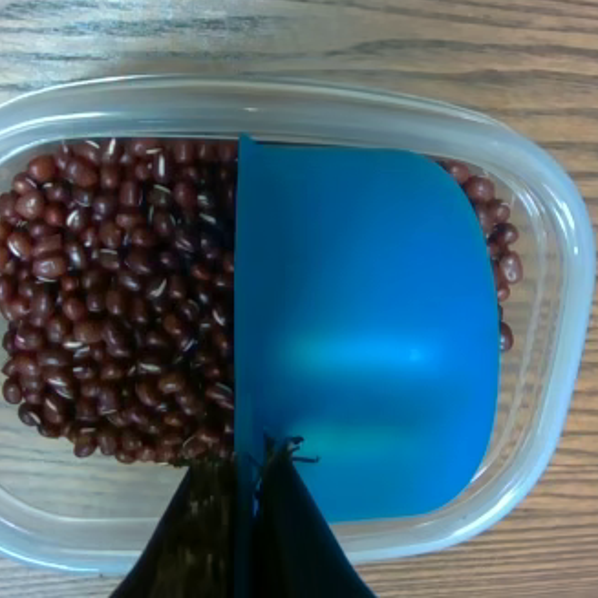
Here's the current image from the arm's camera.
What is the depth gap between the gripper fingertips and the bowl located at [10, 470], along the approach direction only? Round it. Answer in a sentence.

Along where the gripper points, the separation between its tips and the bowl is 9cm.

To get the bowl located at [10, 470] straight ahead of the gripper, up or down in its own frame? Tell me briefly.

Shift down.

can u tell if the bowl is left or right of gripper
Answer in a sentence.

To grasp the bowl, the jaws have to slide left.

